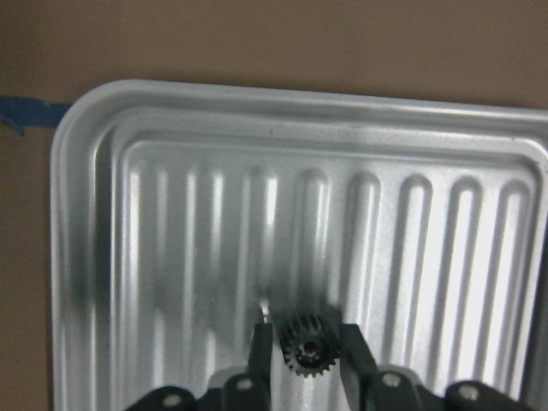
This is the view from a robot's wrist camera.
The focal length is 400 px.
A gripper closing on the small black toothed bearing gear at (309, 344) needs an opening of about 0.8 inches.
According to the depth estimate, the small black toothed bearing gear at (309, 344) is 5.8 inches from the camera.
